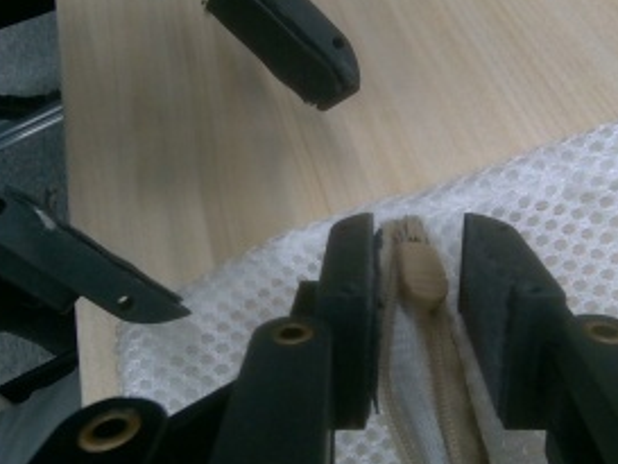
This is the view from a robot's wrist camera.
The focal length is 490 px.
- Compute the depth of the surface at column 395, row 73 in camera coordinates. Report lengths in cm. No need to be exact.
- 15 cm
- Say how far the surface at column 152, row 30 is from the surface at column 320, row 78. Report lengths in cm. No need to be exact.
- 10 cm
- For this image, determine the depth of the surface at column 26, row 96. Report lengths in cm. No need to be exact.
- 118 cm
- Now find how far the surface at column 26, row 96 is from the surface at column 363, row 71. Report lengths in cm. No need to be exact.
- 125 cm
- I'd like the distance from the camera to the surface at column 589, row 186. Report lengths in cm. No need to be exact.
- 11 cm
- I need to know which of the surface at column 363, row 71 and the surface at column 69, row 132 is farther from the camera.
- The surface at column 69, row 132
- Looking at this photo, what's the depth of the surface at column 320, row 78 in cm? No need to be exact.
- 12 cm
